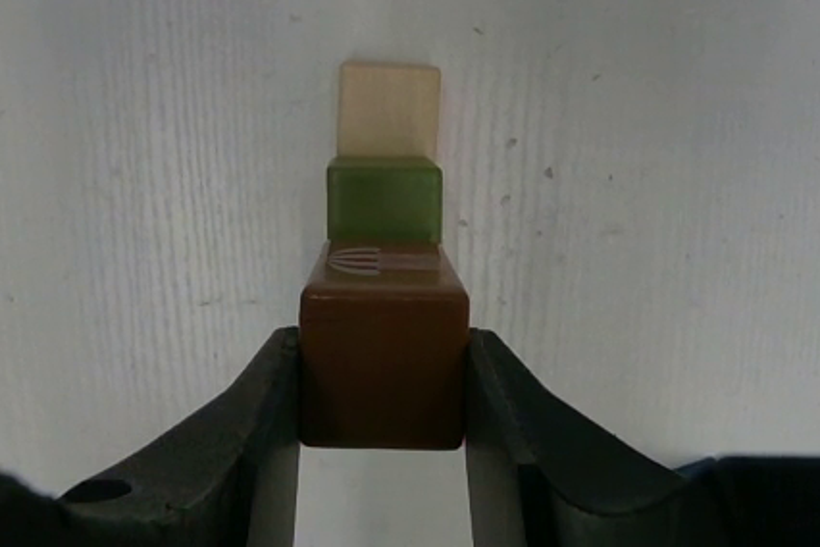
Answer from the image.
Is it false that the pale tan block near <389, 110> is closer to the camera than the reddish brown block near <382, 339>?
Answer: yes
If someone said the reddish brown block near <382, 339> is farther from the camera than the pale tan block near <389, 110>, would they be right or wrong?
Answer: wrong
